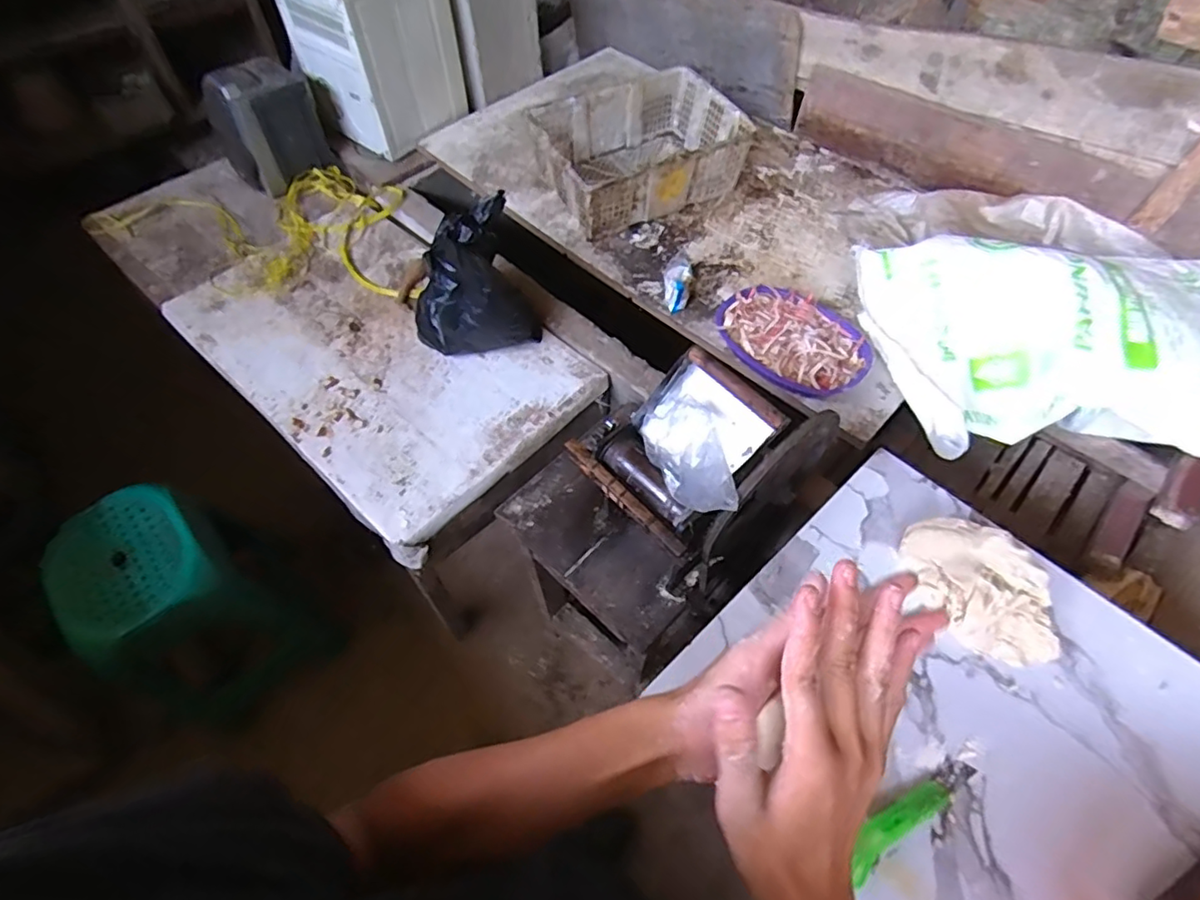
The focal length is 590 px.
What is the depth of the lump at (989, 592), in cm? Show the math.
Edge pixels: (897, 548), (1061, 651)
True span: about 23.3 cm
Span in pixels = sqrt((1061 - 897)^2 + (651 - 548)^2) = 194 px
Distance from the camera = focal length * true span / span in pixels = 590 * 23.3 / 194 = 70.9 cm
